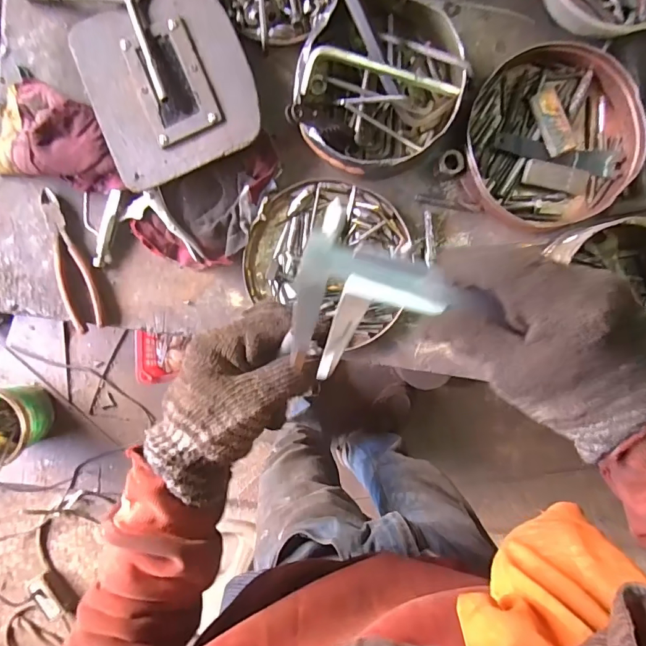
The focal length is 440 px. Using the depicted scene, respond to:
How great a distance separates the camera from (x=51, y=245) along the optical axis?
1.693ft

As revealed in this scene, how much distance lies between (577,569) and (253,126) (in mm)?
484

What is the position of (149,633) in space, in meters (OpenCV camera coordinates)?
(-0.114, 0.205, 0.284)

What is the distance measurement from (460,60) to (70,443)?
4.175 feet

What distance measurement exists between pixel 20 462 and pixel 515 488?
1.347 meters

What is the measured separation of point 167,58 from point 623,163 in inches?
21.36

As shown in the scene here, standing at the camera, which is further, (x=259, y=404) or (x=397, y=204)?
(x=397, y=204)

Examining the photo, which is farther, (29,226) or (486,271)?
(29,226)

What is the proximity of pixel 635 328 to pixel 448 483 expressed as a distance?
59.0 centimetres

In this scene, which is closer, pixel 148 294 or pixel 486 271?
pixel 486 271

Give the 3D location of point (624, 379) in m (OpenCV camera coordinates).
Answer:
(0.159, 0.030, 0.238)

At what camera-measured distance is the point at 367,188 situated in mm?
526

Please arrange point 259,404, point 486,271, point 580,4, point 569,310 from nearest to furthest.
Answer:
point 569,310 < point 486,271 < point 259,404 < point 580,4

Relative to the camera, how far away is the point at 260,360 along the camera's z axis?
312 millimetres

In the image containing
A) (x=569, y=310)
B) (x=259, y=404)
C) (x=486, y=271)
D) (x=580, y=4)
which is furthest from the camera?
(x=580, y=4)

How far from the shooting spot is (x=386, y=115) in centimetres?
51.6

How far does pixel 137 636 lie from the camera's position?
278mm

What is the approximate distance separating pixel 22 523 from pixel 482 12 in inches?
60.90

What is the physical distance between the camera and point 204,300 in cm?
54.1

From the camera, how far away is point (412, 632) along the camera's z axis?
10.92 inches

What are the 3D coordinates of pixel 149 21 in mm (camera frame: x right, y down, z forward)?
(-197, -341, 490)

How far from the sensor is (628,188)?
0.531m

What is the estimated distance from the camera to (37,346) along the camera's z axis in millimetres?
1166
